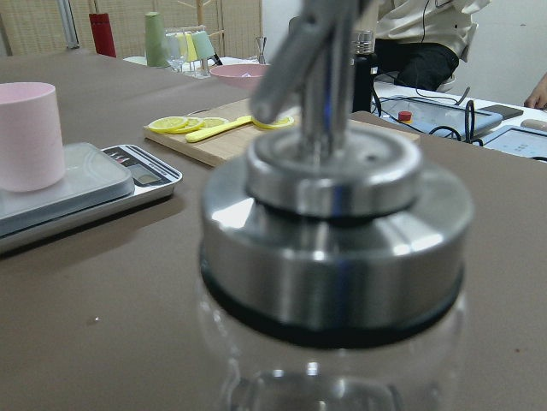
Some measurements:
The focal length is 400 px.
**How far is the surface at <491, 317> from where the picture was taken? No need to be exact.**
around 27 centimeters

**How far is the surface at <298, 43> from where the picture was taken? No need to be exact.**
around 21 centimeters

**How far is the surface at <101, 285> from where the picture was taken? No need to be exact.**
around 30 centimeters

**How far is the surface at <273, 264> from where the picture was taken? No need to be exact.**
around 23 centimeters

